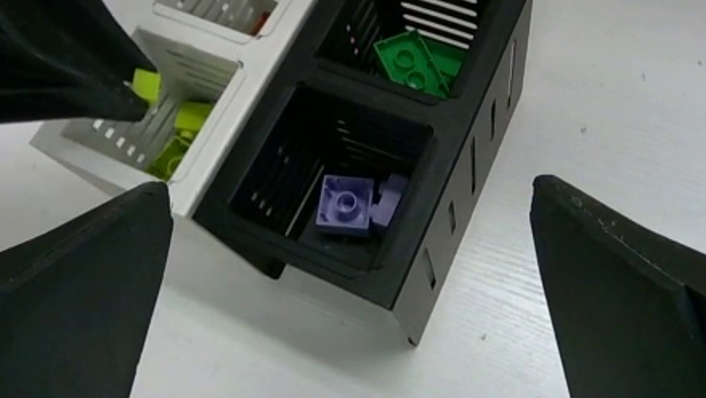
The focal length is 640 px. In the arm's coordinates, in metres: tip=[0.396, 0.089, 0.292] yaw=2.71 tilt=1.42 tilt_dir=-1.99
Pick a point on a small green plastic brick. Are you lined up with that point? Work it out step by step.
Small green plastic brick: pixel (403, 53)
Going straight down, the gripper lands at: (429, 373)
Gap right in the image ≈ -0.001 m
Gap up in the image ≈ 0.178 m
Image right, in the arm's axes = (cos(yaw), sin(yaw)) = (cos(2.71), sin(2.71)) = (-0.908, 0.418)
Image up, in the arm's axes = (-sin(yaw), cos(yaw)) = (-0.418, -0.908)
Move = gap right × image right + gap up × image up = -0.001 × (-0.908, 0.418) + 0.178 × (-0.418, -0.908) = (-0.073, -0.162) m
Target = tip + move = (0.396, 0.089) + (-0.073, -0.162) = (0.323, -0.073) m
Distance to move = √((-0.073)² + (-0.162)²) = 0.178 m
Lined up (within 0.02 m)? 0.178 ≥ 0.02, so no
